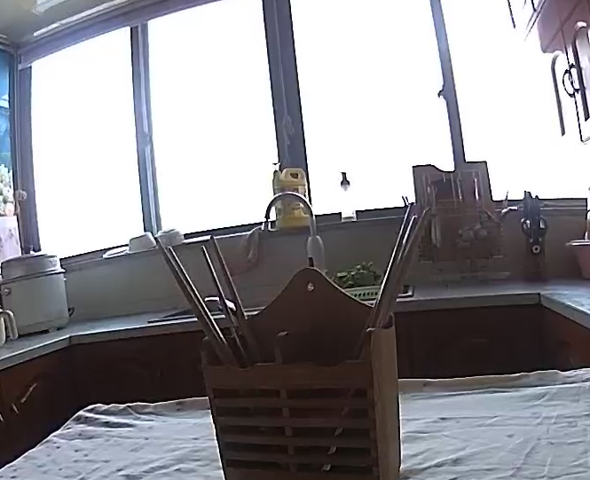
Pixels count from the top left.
<question>How much further away from here is pixel column 53, row 217 than pixel column 423, row 474 in metres?</question>
<answer>2.09</answer>
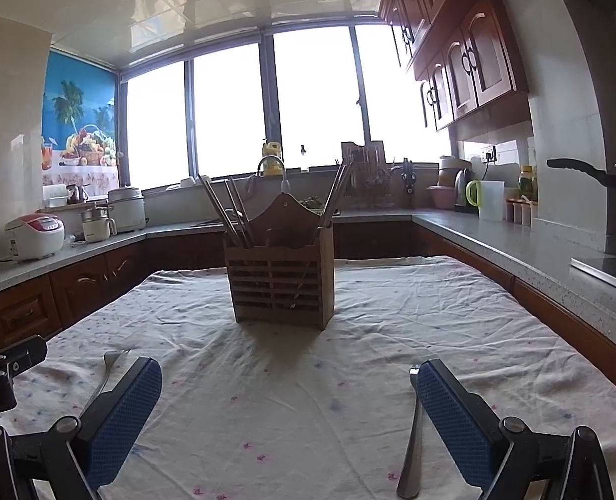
<question>How much further away from here is pixel column 43, row 235 than pixel column 192, row 356 in metres?</question>
<answer>0.64</answer>
